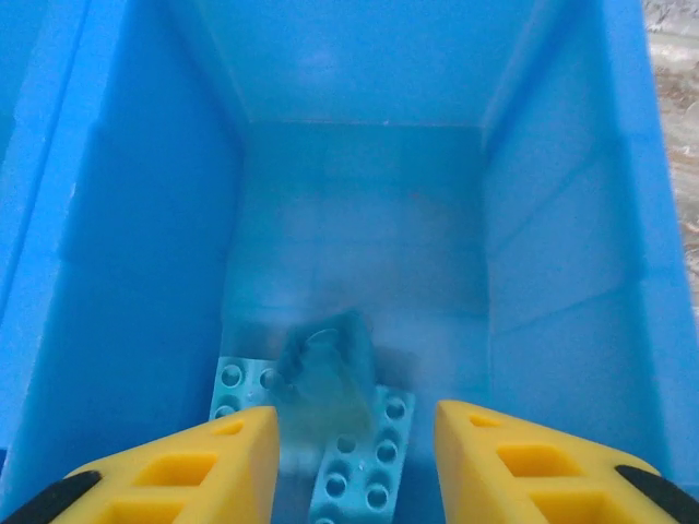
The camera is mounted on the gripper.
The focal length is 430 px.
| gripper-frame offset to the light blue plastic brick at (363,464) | Right by 4 mm, down by 70 mm, forward by 47 mm. |
